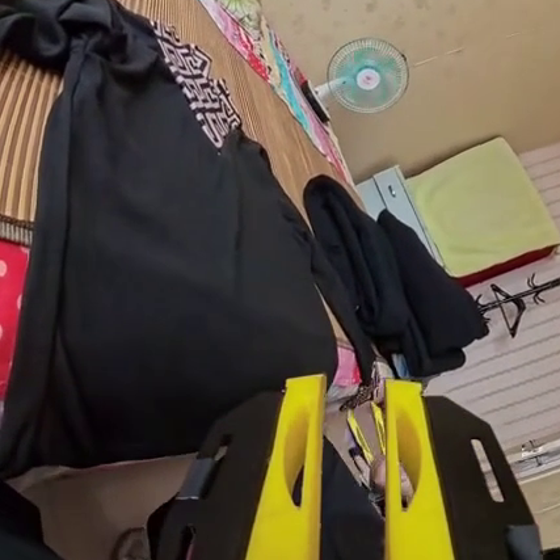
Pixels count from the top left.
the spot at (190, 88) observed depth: 54.2 cm
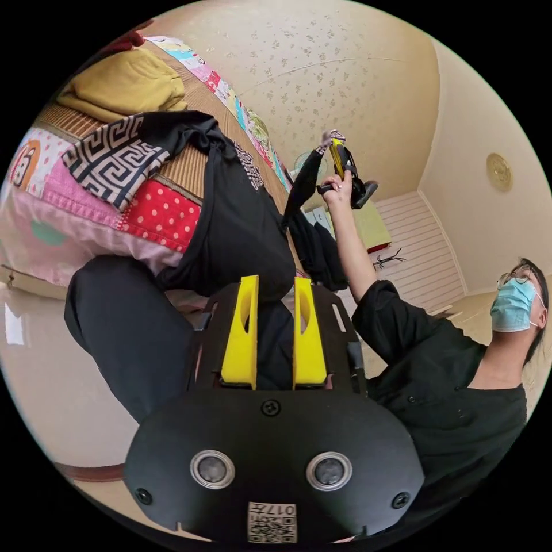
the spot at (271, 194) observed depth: 82.0 cm
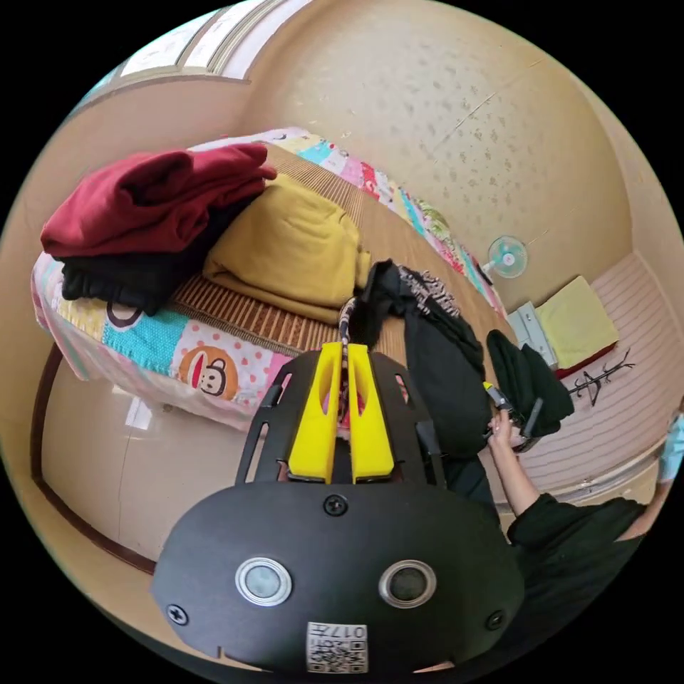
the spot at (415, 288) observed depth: 49.4 cm
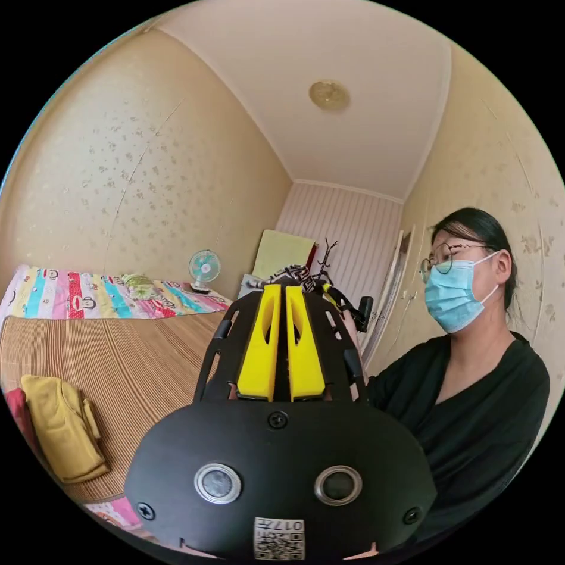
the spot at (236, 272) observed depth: 295.3 cm
